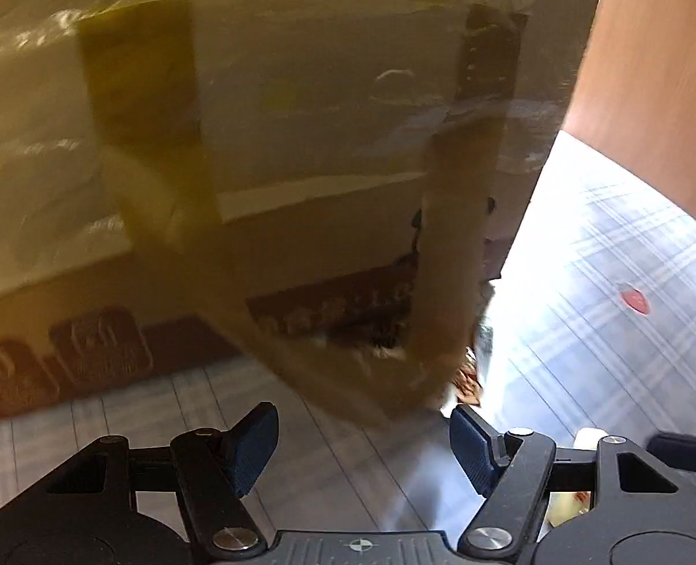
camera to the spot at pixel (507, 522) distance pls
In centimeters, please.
~6.1 centimeters
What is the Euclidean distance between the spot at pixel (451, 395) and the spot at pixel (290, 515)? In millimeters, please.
~88 millimeters
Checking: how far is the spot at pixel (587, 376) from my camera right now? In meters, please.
~0.201 meters
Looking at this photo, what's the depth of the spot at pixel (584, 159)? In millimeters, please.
~422 millimeters
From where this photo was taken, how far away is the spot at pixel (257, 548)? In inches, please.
~2.3 inches
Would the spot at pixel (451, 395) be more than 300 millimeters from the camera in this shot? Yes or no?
no
